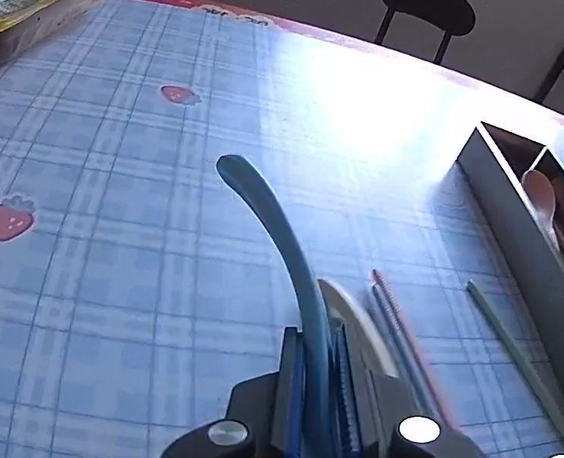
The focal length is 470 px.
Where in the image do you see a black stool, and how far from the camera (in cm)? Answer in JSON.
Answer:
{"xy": [427, 5], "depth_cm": 100.8}

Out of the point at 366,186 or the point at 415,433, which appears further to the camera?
the point at 366,186

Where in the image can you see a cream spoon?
[354, 318]

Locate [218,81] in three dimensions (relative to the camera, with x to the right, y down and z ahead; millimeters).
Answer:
(-50, -114, 351)

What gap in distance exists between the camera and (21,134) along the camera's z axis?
243 mm

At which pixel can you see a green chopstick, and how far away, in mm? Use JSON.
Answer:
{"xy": [507, 341], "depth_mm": 238}

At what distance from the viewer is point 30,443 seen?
0.136m

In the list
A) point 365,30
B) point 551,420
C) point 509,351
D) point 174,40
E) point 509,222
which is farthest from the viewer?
point 365,30

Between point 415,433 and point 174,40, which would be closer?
point 415,433

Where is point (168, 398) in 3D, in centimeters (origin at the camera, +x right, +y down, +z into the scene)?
(-4.4, 6.4, 16.7)

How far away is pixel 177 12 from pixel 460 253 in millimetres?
355

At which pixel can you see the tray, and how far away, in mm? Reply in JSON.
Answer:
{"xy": [515, 204], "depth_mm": 291}

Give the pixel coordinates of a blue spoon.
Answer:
(274, 234)

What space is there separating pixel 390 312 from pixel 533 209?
0.134 meters

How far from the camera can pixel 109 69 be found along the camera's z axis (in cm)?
32.0

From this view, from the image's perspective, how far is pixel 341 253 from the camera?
25.3cm

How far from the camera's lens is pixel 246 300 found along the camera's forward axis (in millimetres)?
212

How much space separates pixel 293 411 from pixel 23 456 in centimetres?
11.1

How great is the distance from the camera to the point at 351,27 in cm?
121.2

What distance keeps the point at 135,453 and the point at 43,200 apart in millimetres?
133

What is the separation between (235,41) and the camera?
1.361 feet

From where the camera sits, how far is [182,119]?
300 mm
